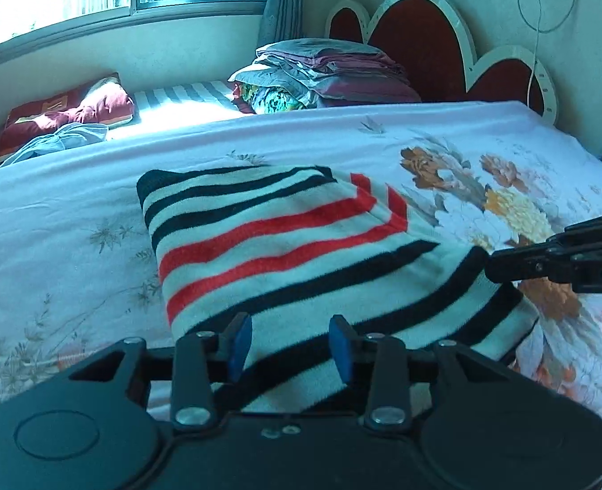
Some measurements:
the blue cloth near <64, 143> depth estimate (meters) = 0.617
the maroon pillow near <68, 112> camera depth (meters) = 1.046
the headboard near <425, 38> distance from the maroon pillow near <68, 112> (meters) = 1.571
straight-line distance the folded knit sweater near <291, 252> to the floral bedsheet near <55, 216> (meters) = 0.267
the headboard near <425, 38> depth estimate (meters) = 1.204
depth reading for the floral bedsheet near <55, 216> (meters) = 0.288
